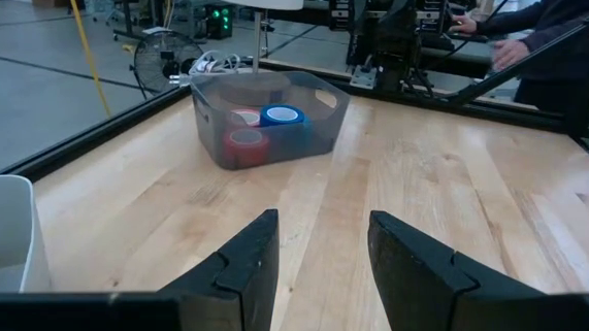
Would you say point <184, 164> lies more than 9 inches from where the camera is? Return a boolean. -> true
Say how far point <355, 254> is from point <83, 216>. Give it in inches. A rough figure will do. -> 10 inches
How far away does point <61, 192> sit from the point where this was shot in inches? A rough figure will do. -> 14 inches
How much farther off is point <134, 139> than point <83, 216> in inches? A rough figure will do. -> 6 inches
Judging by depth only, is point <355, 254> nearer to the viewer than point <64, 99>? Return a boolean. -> true
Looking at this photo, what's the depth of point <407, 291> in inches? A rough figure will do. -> 3 inches
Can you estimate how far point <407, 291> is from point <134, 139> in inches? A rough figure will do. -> 18 inches
